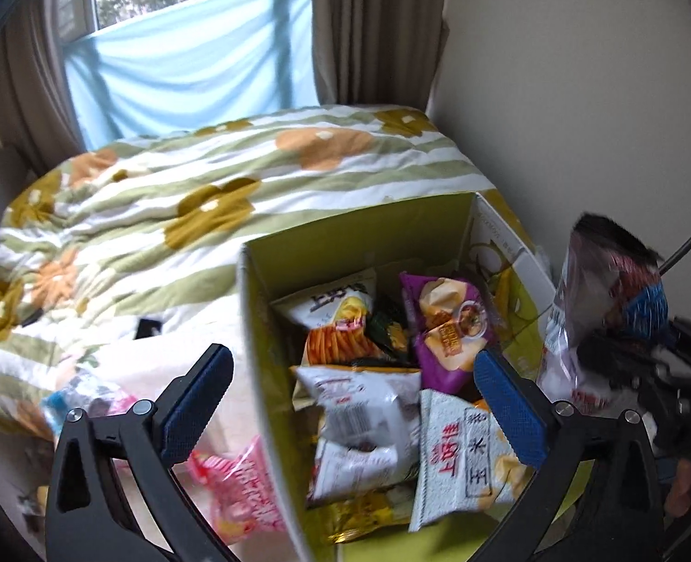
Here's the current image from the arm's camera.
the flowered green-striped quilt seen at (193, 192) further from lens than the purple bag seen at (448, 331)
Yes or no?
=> Yes
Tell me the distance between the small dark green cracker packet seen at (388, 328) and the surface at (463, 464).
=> 138 millimeters
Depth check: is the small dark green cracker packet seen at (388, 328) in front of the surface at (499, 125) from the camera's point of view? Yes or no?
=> Yes
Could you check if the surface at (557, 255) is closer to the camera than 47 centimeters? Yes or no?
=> No
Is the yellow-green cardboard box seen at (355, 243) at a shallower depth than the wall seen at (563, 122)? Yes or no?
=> Yes
